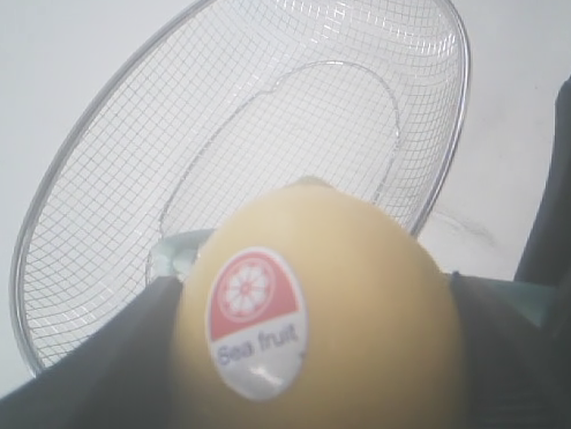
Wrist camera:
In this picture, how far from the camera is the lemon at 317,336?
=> ~0.089 m.
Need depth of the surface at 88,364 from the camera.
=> ~0.086 m.
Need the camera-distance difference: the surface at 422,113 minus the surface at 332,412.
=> ~0.270 m.
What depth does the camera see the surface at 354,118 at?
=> ~0.376 m.
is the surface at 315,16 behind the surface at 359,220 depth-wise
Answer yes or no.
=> Yes.
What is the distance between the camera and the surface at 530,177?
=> ~0.331 m.
